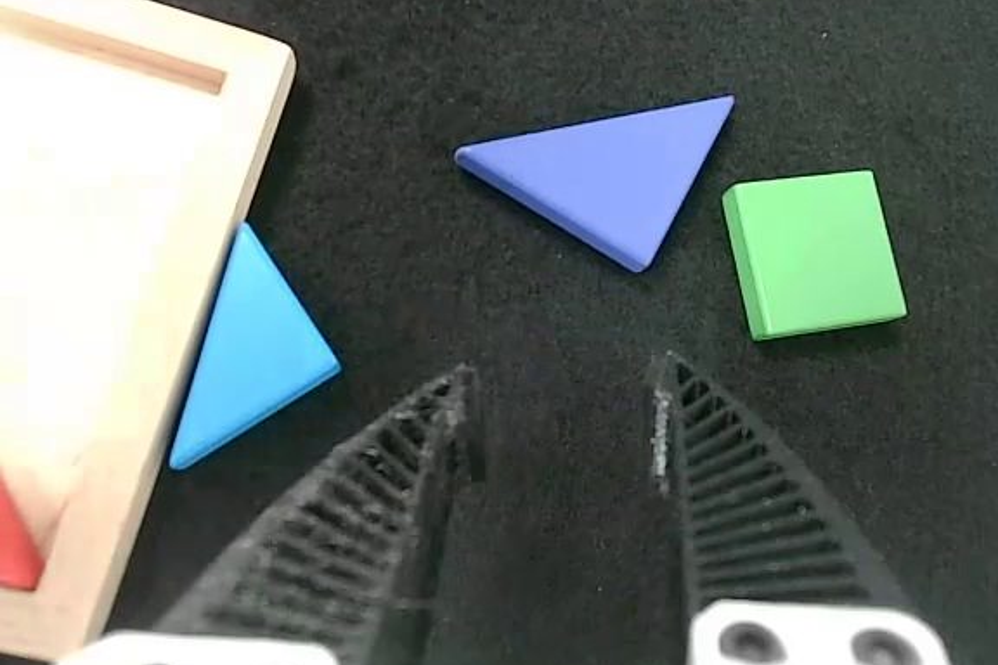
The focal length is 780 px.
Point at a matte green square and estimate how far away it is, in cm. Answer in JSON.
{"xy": [811, 253], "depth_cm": 17.6}
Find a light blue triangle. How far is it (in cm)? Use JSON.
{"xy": [243, 345], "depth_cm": 14.9}
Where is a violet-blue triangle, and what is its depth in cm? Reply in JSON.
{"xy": [607, 177], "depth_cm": 17.2}
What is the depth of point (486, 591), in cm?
15.4
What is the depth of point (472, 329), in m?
0.166
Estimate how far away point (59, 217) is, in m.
0.152
